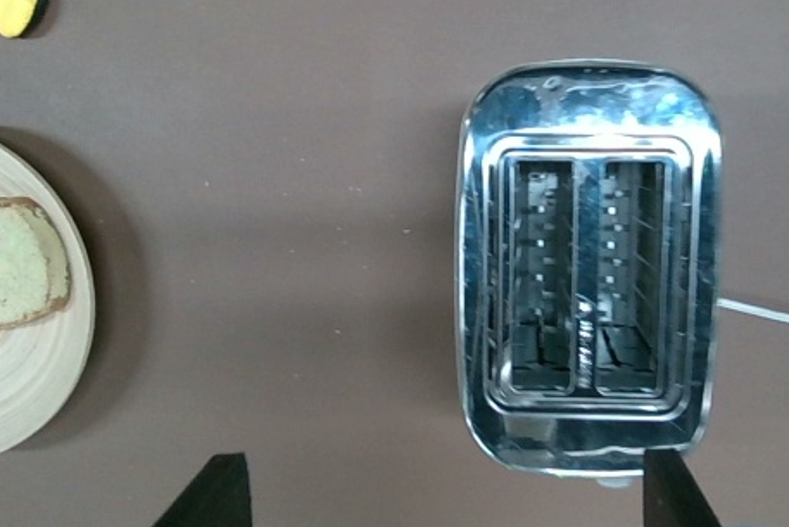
Width of the toaster near x=593, y=268 please.
a. 70 mm
b. 32 mm
c. 15 mm
d. 153 mm
Answer:
d
length the toaster near x=593, y=268 please
a. 795 mm
b. 444 mm
c. 248 mm
d. 1425 mm
Answer:
c
